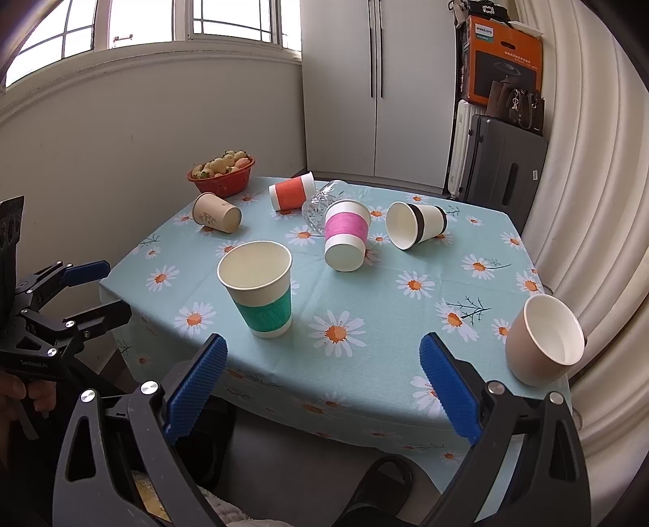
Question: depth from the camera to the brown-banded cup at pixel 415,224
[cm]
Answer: 34.8

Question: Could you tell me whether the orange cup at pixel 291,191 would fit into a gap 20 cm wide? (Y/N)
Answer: Y.

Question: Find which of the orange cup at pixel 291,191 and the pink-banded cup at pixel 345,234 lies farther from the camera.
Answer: orange cup

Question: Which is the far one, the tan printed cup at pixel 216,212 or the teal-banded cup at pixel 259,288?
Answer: tan printed cup

